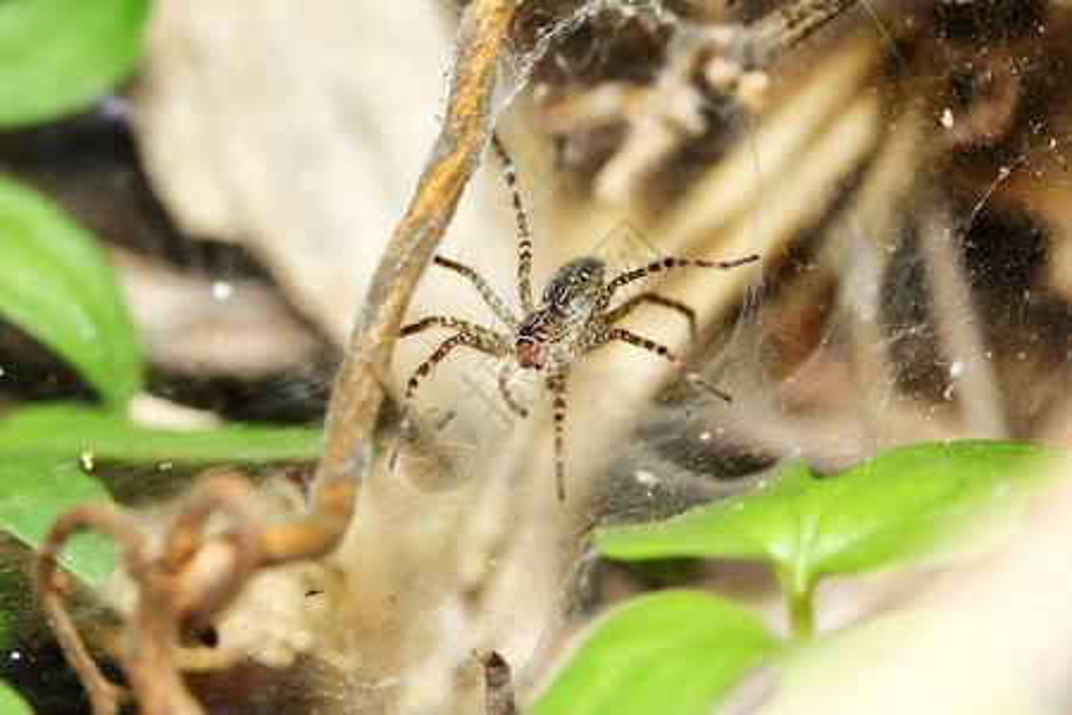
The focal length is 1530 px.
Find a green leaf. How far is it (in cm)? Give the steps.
Location: (849, 513)
Edge pixels: (611, 556), (1044, 470)
Apparent span = √((1044 − 611)² + (556 − 470)²) = 441 px
True span ≈ 3.4 cm
Distance = focal length × true span ÷ apparent span = 1530 × 3.4 ÷ 441 = 11.8 cm
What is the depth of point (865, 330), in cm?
15.3
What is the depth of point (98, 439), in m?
0.15
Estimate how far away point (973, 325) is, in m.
0.15
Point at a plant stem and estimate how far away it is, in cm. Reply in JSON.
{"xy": [799, 604], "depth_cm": 11.8}
